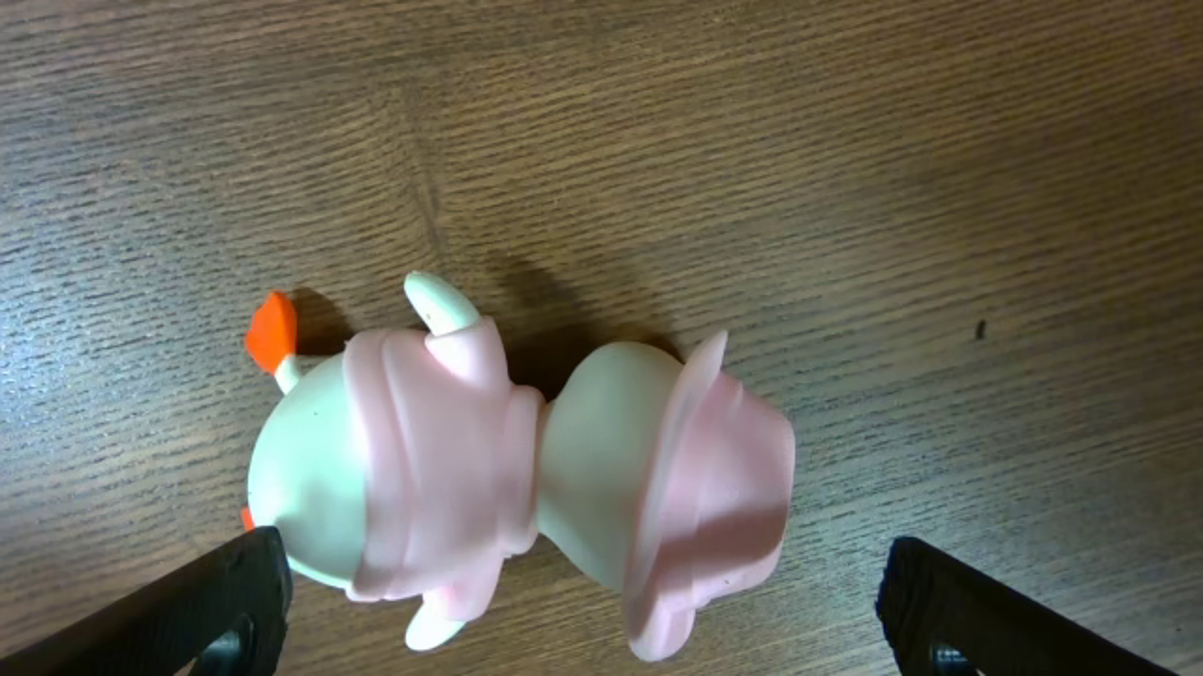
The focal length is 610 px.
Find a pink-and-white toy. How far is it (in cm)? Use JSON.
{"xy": [420, 462], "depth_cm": 10.8}
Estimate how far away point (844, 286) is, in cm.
16.0
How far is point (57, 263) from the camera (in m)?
0.134
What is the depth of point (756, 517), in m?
0.110
